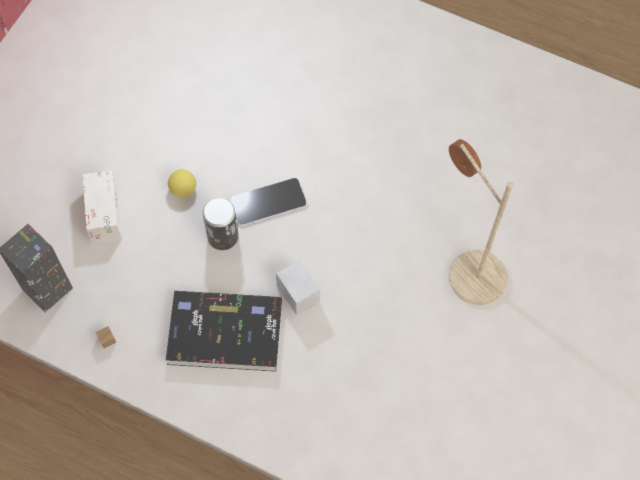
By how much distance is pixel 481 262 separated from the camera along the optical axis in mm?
2237

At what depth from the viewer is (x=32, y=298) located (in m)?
2.267

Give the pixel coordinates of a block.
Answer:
(298, 287)

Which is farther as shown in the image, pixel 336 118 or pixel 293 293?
pixel 336 118

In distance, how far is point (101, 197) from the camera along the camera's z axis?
7.591 feet

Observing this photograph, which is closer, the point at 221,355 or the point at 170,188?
the point at 221,355

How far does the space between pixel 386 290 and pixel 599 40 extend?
5.402 ft

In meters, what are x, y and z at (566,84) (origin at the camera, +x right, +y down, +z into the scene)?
(0.555, -0.350, 2.521)

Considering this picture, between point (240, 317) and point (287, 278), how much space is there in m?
0.123

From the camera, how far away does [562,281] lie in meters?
2.318

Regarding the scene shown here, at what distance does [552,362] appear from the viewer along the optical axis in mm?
2243

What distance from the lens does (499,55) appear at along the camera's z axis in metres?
2.553

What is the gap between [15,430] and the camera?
9.909 ft

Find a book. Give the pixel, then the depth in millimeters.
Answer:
(224, 331), 2235 millimeters

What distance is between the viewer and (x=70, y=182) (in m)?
2.407

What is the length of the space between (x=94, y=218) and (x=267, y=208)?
0.361m

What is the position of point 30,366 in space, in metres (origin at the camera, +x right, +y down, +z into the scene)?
(-0.801, 0.350, 3.097)

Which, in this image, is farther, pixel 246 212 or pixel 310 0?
pixel 310 0

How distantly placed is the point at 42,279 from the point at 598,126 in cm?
123.8
